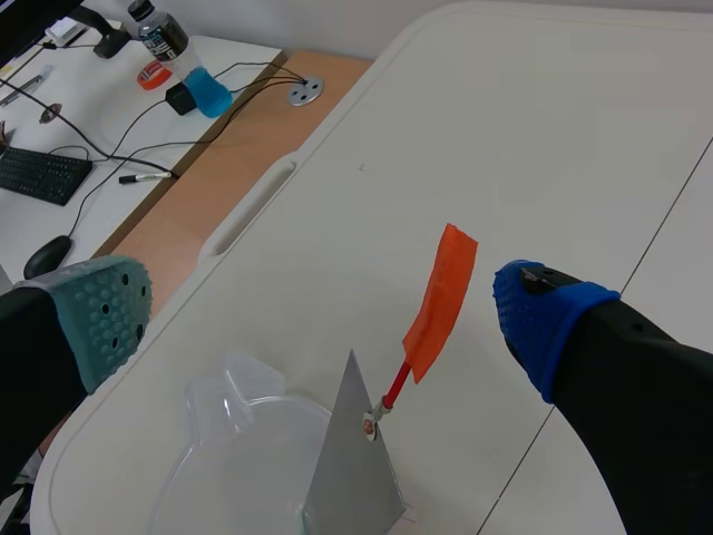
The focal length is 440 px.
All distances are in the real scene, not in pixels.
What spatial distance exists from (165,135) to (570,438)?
92.1 cm

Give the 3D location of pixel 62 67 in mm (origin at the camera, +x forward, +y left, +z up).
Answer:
(1317, 920, 605)

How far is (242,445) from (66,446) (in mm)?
148

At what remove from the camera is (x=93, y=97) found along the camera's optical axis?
1.120 metres

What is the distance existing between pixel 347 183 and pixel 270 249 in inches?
3.10

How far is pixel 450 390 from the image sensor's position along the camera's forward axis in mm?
240

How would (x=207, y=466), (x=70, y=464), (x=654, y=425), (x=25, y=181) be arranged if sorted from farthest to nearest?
(x=25, y=181) → (x=70, y=464) → (x=207, y=466) → (x=654, y=425)

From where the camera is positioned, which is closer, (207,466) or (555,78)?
(207,466)

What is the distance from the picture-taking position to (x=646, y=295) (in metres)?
0.227

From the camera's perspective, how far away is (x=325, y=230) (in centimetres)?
32.8

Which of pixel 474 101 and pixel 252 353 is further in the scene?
pixel 474 101

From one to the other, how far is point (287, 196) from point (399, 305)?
0.468 feet

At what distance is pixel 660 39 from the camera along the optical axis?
0.302m

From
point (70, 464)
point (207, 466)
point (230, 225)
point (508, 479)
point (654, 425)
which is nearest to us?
point (654, 425)

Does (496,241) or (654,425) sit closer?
(654,425)

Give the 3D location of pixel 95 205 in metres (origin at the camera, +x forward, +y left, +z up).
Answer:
(0.857, 0.532, 0.117)

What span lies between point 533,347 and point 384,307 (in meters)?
0.181

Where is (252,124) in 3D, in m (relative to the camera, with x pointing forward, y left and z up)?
(0.820, 0.209, 0.265)

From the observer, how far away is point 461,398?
23.6 centimetres

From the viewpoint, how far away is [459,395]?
237mm

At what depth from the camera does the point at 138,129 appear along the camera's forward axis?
3.101 ft

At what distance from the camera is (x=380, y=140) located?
0.352 meters

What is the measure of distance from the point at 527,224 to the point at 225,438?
23.3 centimetres
